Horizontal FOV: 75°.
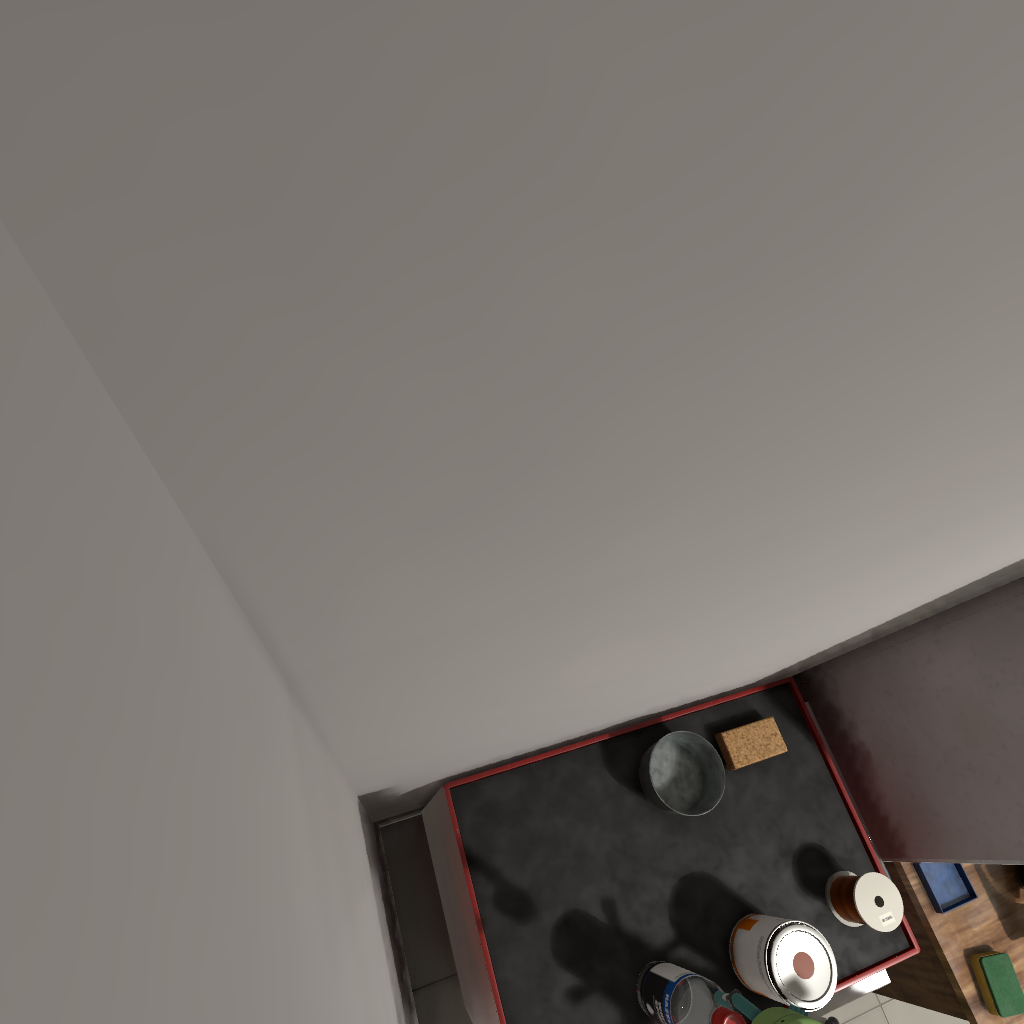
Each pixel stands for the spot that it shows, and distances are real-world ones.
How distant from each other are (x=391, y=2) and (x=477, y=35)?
0.033ft

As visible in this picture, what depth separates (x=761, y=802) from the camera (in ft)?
3.75

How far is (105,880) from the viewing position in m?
0.07

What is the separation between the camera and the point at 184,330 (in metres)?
0.10

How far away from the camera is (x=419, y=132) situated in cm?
8.2

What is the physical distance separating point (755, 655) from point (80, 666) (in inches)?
31.96

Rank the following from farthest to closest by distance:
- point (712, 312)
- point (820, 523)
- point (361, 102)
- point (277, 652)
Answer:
point (820, 523) > point (277, 652) > point (712, 312) > point (361, 102)

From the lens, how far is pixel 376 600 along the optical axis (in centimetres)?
22.8

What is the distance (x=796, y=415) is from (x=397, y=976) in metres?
1.29

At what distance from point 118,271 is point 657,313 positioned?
0.09 metres

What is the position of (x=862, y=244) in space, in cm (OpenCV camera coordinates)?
(6.8, -5.2, 12.9)

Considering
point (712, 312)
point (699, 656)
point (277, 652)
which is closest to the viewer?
point (712, 312)

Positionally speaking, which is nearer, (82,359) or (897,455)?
(82,359)

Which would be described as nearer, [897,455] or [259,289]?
[259,289]

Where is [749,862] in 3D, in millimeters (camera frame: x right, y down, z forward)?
(394, 582, 1097)

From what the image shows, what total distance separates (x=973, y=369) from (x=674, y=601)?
0.671ft

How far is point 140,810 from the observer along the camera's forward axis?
0.272 feet

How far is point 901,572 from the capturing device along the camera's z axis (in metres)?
0.54

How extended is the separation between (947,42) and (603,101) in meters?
0.05

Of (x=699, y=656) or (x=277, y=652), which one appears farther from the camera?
(x=699, y=656)

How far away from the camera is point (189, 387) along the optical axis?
11.0 cm

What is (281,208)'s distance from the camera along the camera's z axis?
0.280 ft

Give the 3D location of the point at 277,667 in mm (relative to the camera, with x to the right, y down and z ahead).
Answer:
(-94, 62, 264)
